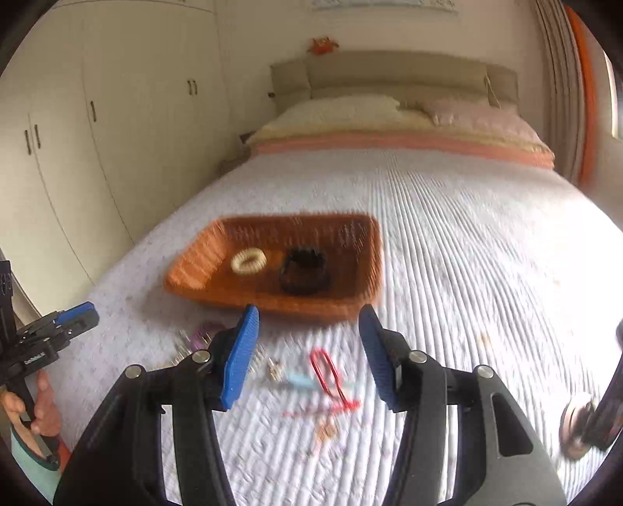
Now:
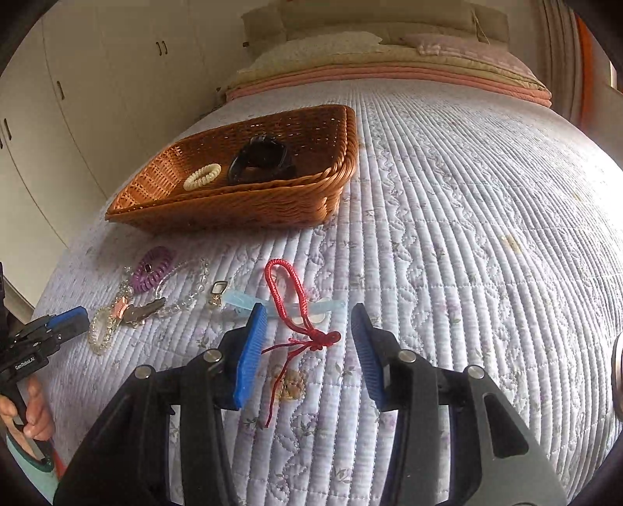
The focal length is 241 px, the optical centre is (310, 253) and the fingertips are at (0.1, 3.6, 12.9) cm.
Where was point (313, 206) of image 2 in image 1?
[345, 311]
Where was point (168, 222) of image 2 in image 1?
[223, 304]
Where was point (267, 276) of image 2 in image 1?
[312, 361]
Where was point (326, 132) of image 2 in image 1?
[355, 244]
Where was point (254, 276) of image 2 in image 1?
[300, 358]
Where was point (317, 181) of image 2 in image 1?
[355, 304]
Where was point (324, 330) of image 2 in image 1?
[350, 399]
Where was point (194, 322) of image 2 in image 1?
[256, 388]
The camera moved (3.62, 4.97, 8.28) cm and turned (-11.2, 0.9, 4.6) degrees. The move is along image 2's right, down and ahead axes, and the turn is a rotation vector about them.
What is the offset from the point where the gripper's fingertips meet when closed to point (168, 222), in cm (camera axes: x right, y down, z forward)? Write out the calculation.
In image 1: (223, 304)
Lens distortion: too large to triangulate
Estimated depth: about 21.3 cm
Right of the camera: about -14.5 cm
Down from the camera: about -3.2 cm
Offset = (right, down, depth) - fingertips = (-14.5, -3.2, 21.3) - (0.1, 3.6, 12.9) = (-14.6, -6.8, 8.4) cm
Would the fingertips close on that exact spot? no
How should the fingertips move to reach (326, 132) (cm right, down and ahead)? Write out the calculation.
In image 1: (355, 244)
Lens distortion: too large to triangulate
Estimated depth: about 27.3 cm
Right of the camera: about 1.9 cm
Down from the camera: about -15.0 cm
Offset = (right, down, depth) - fingertips = (1.9, -15.0, 27.3) - (0.1, 3.6, 12.9) = (1.8, -18.6, 14.4) cm
Would the fingertips close on that exact spot? no
